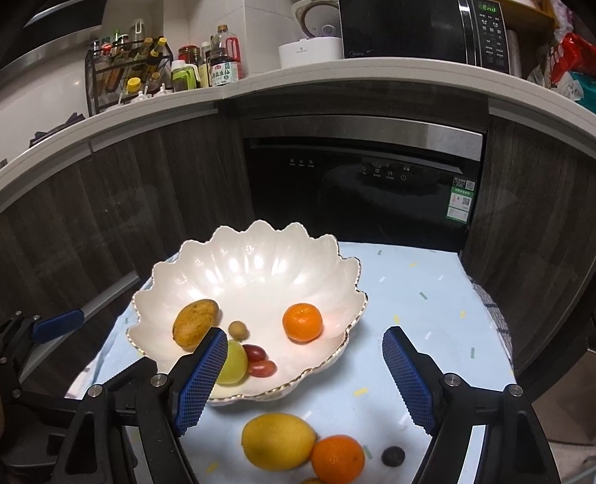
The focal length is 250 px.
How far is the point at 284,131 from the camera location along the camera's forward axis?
0.540m

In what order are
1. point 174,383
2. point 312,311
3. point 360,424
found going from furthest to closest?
1. point 312,311
2. point 360,424
3. point 174,383

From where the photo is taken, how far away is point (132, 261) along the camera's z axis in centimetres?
50.4

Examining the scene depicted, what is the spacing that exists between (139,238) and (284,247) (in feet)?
1.293

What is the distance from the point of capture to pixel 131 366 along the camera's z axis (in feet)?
0.335

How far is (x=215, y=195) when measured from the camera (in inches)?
26.37

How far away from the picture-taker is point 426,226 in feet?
1.452

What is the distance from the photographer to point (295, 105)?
1.604 ft

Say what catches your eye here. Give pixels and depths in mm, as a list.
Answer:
- lemon (278, 441): 135 mm
- mango (195, 321): 253 mm
- dark dishwasher (364, 188): 494 mm
- dark round fruit (393, 455): 135 mm
- green apple (234, 364): 204 mm
- tangerine (303, 323): 248 mm

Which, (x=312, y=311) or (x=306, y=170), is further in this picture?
(x=306, y=170)

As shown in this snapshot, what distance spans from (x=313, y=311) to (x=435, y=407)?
0.206m

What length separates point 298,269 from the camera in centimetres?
35.0

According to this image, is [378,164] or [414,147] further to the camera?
[378,164]

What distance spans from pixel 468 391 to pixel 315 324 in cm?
20.1

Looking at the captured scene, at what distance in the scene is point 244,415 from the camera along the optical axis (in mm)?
193

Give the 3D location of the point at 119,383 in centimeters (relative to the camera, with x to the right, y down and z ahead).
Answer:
(-9.4, 7.0, 8.6)

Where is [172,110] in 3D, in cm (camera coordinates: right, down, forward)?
(-30.0, -32.2, 47.2)

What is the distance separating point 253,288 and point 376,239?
31.6cm
